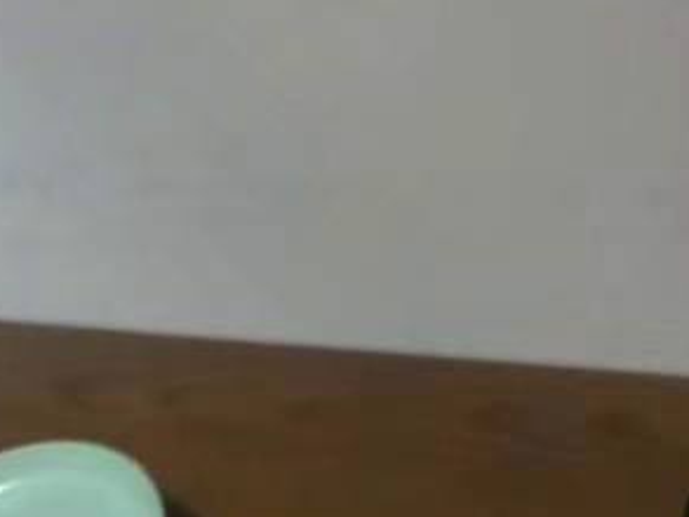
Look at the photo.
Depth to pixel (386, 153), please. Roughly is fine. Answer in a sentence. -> I'd estimate 60cm.
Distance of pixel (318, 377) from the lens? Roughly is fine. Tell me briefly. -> 62cm.
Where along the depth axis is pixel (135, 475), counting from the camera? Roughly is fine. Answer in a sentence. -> The depth is 41cm.
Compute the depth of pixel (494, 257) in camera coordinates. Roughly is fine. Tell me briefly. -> Somewhere near 62cm.
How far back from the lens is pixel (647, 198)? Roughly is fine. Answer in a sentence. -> It's 59cm away.
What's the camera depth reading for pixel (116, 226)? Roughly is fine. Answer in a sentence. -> I'd say 65cm.
